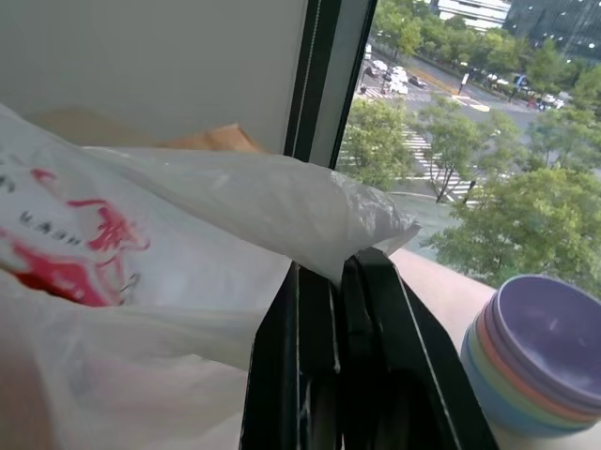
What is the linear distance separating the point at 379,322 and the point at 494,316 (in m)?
0.307

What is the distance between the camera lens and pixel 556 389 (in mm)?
279

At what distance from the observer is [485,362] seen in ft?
1.024

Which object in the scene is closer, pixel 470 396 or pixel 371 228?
pixel 470 396

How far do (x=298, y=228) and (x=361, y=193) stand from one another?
2.0 cm

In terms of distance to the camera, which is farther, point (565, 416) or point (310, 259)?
point (565, 416)

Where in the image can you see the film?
(236, 197)

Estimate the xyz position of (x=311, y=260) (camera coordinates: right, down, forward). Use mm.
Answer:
(4, 8, 80)

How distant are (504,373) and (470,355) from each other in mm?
33

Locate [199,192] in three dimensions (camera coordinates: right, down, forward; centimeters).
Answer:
(-2.6, -0.9, 9.9)

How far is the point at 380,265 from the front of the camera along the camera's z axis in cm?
7.6

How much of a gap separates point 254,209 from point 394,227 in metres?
0.035

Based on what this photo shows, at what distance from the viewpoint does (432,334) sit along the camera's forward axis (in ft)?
0.211

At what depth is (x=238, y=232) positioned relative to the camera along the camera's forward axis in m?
0.094

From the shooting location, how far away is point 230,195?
9.5 centimetres

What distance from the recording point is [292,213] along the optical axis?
0.085 m

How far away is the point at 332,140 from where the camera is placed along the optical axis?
841 millimetres
